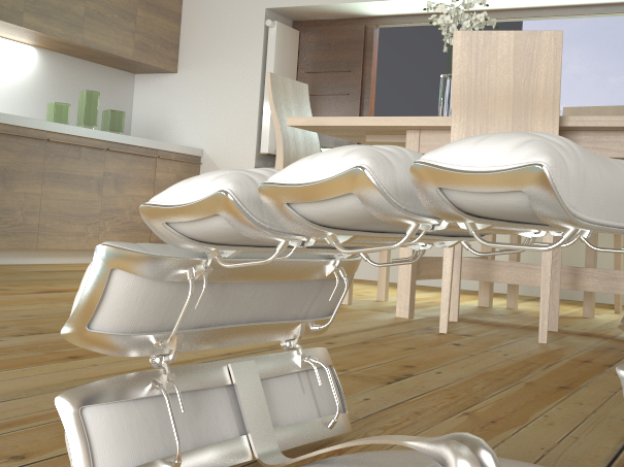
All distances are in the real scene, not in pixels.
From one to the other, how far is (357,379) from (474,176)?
4.36 ft

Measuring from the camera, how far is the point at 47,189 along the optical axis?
5056mm

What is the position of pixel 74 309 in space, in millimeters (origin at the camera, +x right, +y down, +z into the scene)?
(-266, 85, 1025)

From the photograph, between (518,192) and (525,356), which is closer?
(518,192)

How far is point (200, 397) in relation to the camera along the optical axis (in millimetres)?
1173

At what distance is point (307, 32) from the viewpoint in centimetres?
644

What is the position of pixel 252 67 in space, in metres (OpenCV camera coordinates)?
(-0.41, -1.14, 6.22)

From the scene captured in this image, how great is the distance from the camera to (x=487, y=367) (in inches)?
93.6

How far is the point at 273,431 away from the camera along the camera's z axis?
125cm

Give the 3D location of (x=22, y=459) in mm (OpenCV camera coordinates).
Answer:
(-384, 298, 1223)

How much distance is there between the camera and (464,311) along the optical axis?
398 centimetres

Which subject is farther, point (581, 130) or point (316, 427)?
point (581, 130)

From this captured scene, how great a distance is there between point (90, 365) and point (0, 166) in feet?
10.0

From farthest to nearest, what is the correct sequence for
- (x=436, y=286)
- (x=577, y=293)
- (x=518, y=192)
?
(x=436, y=286), (x=577, y=293), (x=518, y=192)

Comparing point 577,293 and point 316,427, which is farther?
point 577,293

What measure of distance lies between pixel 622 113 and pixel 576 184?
3989mm

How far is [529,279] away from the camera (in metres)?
3.76

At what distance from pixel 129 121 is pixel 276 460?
18.7 ft

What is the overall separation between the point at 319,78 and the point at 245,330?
17.4 ft

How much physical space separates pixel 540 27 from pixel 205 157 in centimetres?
241

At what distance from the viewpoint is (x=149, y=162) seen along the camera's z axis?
5.87 meters

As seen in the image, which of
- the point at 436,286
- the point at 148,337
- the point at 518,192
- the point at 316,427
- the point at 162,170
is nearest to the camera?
the point at 518,192

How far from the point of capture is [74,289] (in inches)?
147
